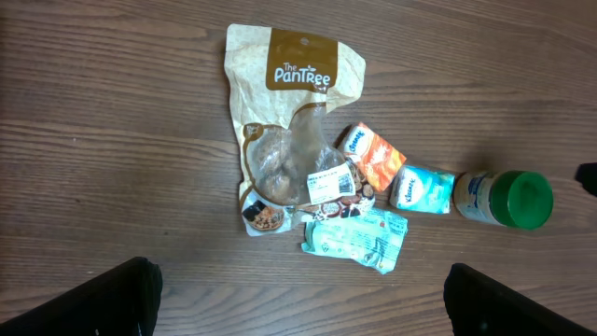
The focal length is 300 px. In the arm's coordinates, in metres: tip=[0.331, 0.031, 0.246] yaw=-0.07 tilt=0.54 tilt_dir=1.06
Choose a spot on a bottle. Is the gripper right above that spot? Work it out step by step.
Bottle: at (502, 199)
Where the gripper would land: (243, 206)
Error right in the picture: about 0.277 m
Error up in the picture: about 0.007 m
Picture right, in the arm's axes = (cos(yaw), sin(yaw)) = (cos(-0.07), sin(-0.07)) = (0.998, -0.070)
Picture up, in the arm's axes = (-sin(yaw), cos(yaw)) = (0.070, 0.998)
Move = error right * picture right + error up * picture up = 0.277 * (0.998, -0.070) + 0.007 * (0.070, 0.998) = (0.277, -0.012) m
Target = tip + move = (0.331, 0.031) + (0.277, -0.012) = (0.608, 0.019) m
Length of the move = sqrt(0.277^2 + (-0.012)^2) = 0.277 m
Lined up (within 0.02 m)? 0.277 >= 0.02, so no
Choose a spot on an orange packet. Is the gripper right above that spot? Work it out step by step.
Orange packet: at (367, 149)
Where the gripper would land: (243, 206)
Error right in the picture: about 0.139 m
Error up in the picture: about 0.063 m
Picture right, in the arm's axes = (cos(yaw), sin(yaw)) = (cos(-0.07), sin(-0.07)) = (0.998, -0.070)
Picture up, in the arm's axes = (-sin(yaw), cos(yaw)) = (0.070, 0.998)
Move = error right * picture right + error up * picture up = 0.139 * (0.998, -0.070) + 0.063 * (0.070, 0.998) = (0.143, 0.053) m
Target = tip + move = (0.331, 0.031) + (0.143, 0.053) = (0.474, 0.084) m
Length of the move = sqrt(0.143^2 + 0.053^2) = 0.153 m
Lined up (within 0.02 m)? 0.153 >= 0.02, so no
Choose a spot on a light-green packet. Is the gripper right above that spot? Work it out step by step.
Light-green packet: at (361, 238)
Where the gripper would land: (243, 206)
Error right in the picture: about 0.134 m
Error up in the picture: about -0.039 m
Picture right, in the arm's axes = (cos(yaw), sin(yaw)) = (cos(-0.07), sin(-0.07)) = (0.998, -0.070)
Picture up, in the arm's axes = (-sin(yaw), cos(yaw)) = (0.070, 0.998)
Move = error right * picture right + error up * picture up = 0.134 * (0.998, -0.070) + (-0.039) * (0.070, 0.998) = (0.131, -0.048) m
Target = tip + move = (0.331, 0.031) + (0.131, -0.048) = (0.462, -0.017) m
Length of the move = sqrt(0.131^2 + (-0.048)^2) = 0.140 m
Lined up (within 0.02 m)? 0.140 >= 0.02, so no
